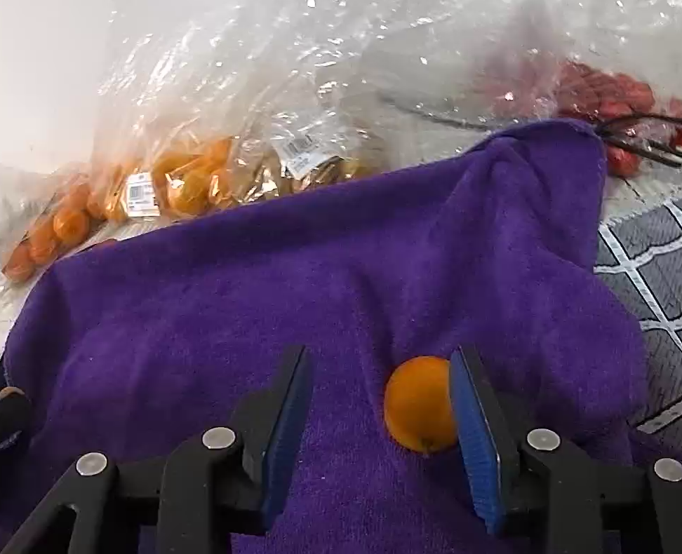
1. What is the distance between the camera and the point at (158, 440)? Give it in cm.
18.6 centimeters
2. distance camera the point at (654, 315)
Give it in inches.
5.8 inches
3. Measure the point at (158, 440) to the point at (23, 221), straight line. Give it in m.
0.289 meters
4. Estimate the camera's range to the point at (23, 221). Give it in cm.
33.0 centimeters
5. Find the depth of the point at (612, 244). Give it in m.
0.180 meters
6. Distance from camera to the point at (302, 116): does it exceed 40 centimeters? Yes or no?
no
